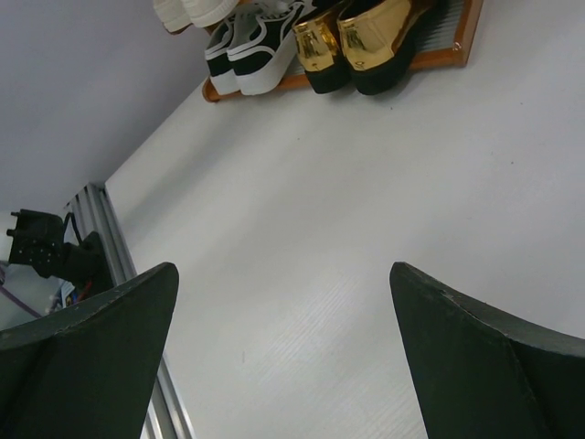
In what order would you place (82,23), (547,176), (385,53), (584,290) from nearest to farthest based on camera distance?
(584,290) → (547,176) → (385,53) → (82,23)

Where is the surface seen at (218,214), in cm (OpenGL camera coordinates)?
(-11.7, 1.3, -56.5)

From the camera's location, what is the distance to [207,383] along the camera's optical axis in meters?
0.423

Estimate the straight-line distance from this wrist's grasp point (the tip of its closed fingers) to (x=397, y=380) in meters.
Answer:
0.234

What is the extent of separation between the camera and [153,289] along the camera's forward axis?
121mm

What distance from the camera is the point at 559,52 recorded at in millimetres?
398

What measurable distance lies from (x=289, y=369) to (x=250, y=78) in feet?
1.464

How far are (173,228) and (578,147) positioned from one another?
1.813 feet

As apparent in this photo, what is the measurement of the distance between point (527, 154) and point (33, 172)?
93.8 cm

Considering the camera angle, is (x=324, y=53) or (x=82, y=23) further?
(x=82, y=23)

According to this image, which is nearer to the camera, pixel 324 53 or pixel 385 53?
pixel 385 53

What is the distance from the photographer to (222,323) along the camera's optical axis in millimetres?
455

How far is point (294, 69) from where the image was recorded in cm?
61.7

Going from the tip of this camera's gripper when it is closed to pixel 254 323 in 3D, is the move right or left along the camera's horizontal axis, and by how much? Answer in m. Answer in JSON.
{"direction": "left", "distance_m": 0.042}

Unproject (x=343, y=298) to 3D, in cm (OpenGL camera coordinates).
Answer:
(5.5, -8.2, -38.8)

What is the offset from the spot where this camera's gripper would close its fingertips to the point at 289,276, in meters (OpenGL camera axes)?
(0.000, -0.046, -0.288)

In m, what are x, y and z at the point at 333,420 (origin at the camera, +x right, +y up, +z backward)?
(0.038, -0.185, -0.333)

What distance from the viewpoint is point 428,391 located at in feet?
0.362

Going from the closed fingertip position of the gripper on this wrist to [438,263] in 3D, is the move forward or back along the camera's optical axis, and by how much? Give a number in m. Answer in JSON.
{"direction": "forward", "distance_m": 0.205}

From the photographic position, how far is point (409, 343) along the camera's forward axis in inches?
5.04

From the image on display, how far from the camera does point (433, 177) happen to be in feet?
1.321

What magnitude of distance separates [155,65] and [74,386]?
87.9cm

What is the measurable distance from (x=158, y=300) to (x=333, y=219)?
336 millimetres

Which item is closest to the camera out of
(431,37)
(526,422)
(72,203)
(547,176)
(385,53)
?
(526,422)

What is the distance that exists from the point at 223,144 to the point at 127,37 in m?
0.357

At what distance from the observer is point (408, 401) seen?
0.309 m

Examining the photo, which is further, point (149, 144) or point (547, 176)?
point (149, 144)
